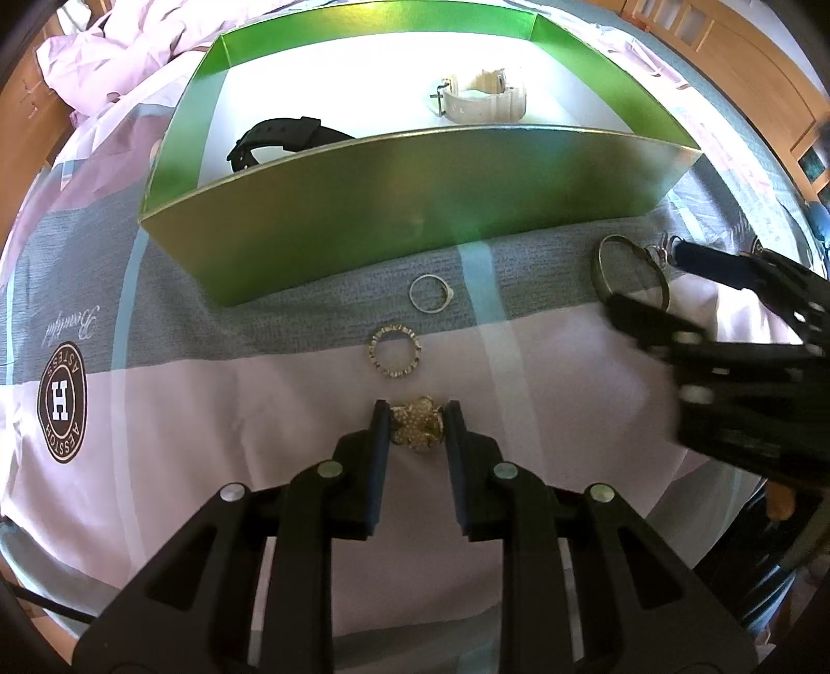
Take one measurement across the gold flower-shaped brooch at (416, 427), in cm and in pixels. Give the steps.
Real span ≈ 2.1 cm
Opposite edges: (415, 399), (417, 452)
Span in pixels = √((417 - 415)² + (452 - 399)²) = 53 px
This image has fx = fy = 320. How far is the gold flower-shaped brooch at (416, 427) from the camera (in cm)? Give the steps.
Distance from the camera = focal length × real span / span in pixels = 320 × 2.1 / 53 = 12.7 cm
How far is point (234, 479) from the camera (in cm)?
11.0
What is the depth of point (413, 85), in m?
0.20
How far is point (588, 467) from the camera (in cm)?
12.1
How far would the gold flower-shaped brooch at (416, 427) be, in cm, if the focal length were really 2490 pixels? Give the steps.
Distance from the camera = focal length × real span / span in pixels = 2490 × 2.1 / 53 = 98.7 cm
